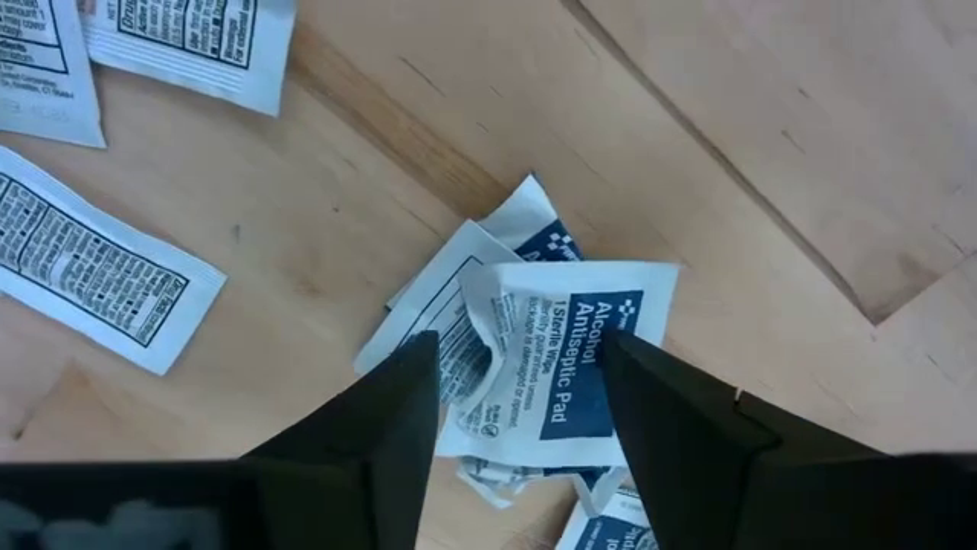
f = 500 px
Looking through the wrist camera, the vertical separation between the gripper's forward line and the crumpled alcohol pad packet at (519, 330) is 9 millimeters up.
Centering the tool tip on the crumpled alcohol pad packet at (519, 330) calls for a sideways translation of 4 millimeters to the left.
